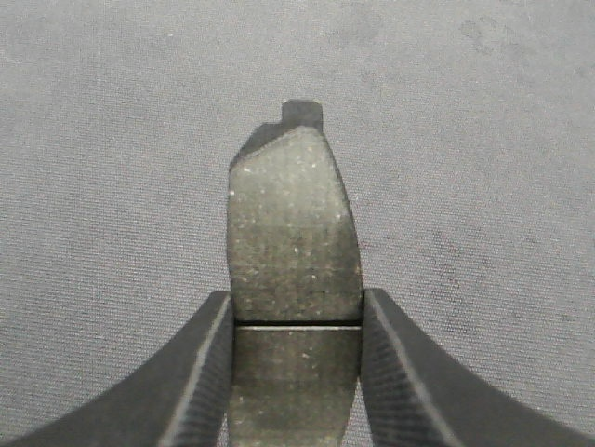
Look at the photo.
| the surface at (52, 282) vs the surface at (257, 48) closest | the surface at (52, 282) |
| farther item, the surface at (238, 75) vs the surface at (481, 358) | the surface at (238, 75) |
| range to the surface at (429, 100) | 38.7 centimeters |
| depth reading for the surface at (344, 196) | 11.9 centimeters |
